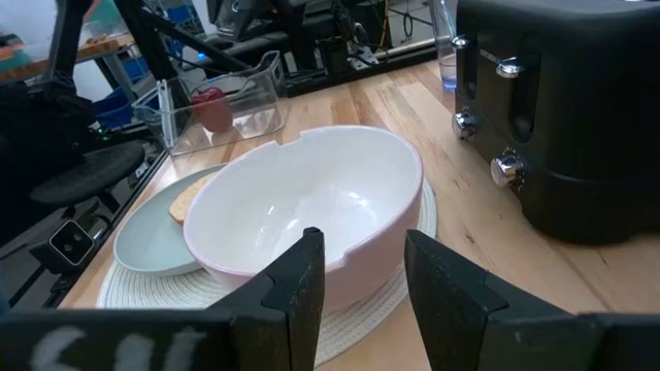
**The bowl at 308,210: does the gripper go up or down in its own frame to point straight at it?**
down

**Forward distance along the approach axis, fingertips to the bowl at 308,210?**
roughly 0.222 m

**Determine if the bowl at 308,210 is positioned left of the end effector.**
yes

